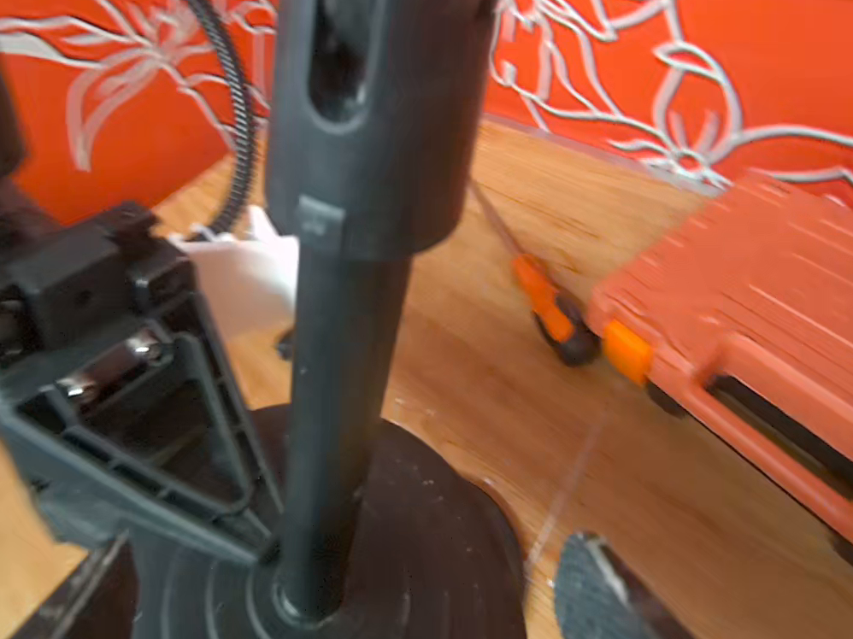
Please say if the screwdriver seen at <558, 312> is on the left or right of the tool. Right.
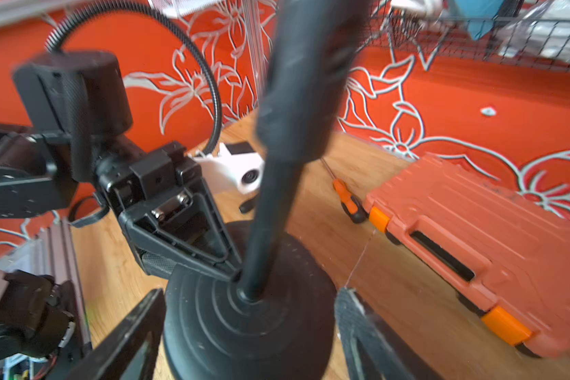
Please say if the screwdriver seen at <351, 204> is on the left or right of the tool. Right.
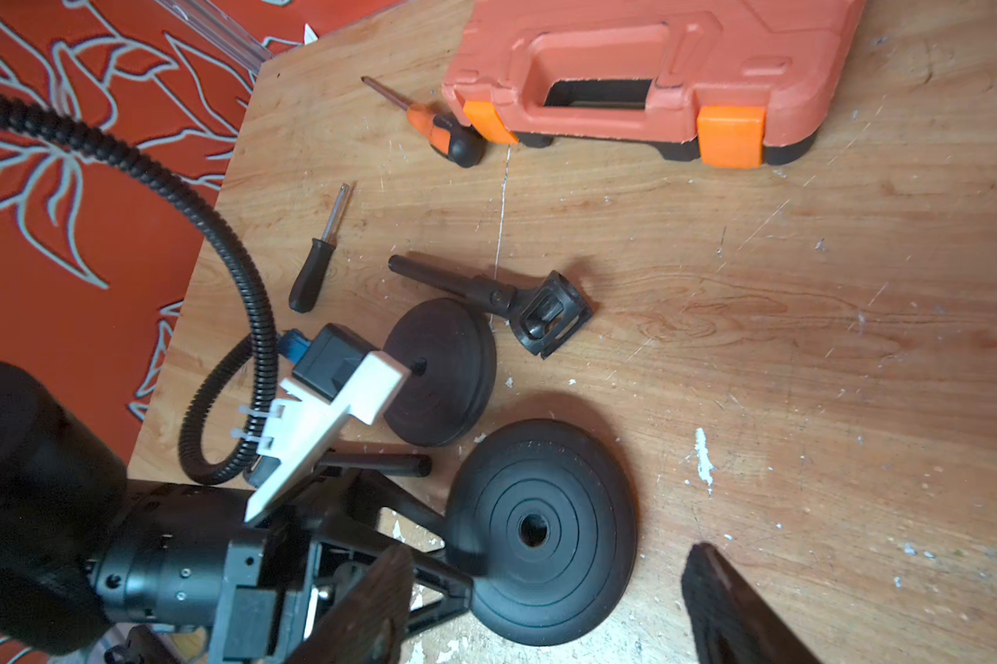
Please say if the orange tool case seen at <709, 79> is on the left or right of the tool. Right.
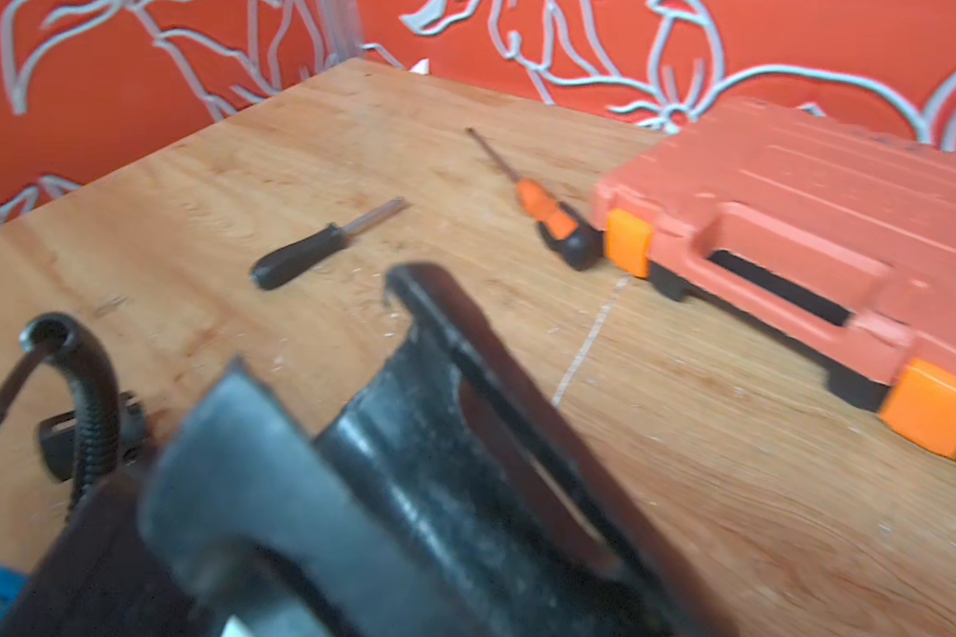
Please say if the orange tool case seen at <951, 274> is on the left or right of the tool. Right.
